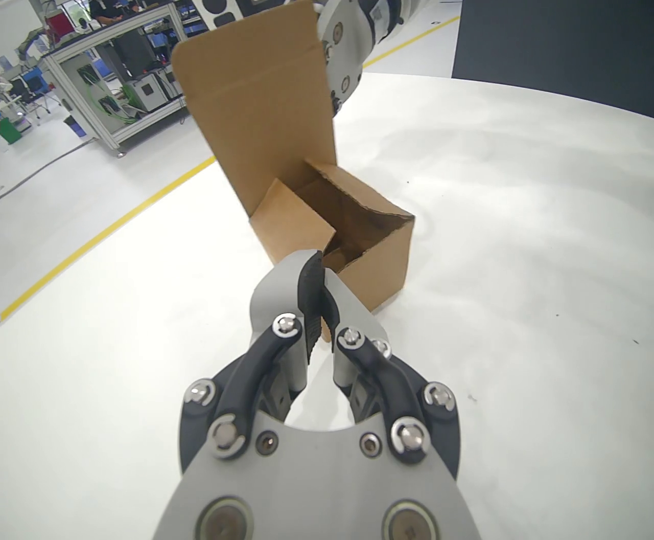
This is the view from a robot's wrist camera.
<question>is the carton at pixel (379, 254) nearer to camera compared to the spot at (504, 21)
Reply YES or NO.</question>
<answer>YES.</answer>
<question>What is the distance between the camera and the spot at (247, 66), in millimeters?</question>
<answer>Depth: 122 mm.</answer>
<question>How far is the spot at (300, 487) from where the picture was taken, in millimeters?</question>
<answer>Somewhere near 51 mm.</answer>
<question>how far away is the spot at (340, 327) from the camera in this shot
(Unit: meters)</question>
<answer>Roughly 0.092 m.</answer>
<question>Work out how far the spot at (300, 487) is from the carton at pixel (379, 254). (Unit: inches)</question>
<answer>I get 4.9 in.</answer>
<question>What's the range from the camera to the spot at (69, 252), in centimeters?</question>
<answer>152.7 cm from the camera.</answer>
